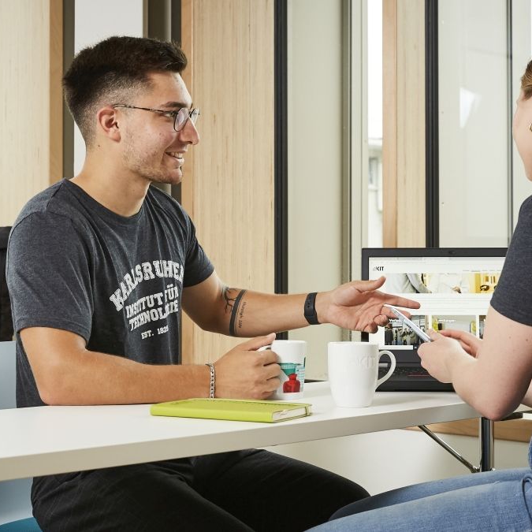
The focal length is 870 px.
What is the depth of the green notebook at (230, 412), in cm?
132.7
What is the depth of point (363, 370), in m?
1.475
